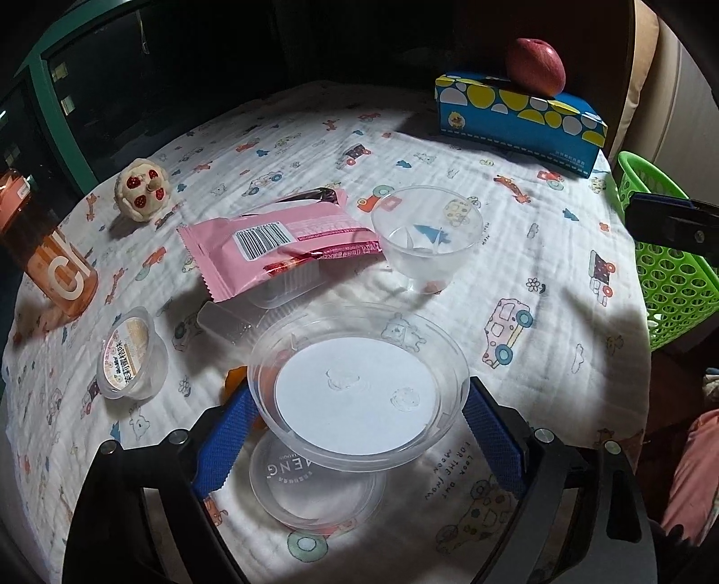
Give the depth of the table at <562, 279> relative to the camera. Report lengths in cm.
16.6 centimeters
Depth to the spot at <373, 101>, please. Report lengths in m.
0.419 meters
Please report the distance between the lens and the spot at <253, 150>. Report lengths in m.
0.344 meters
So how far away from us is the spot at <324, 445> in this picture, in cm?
9.6 centimeters
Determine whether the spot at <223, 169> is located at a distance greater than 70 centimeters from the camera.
no
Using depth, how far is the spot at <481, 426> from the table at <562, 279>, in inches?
5.8 inches
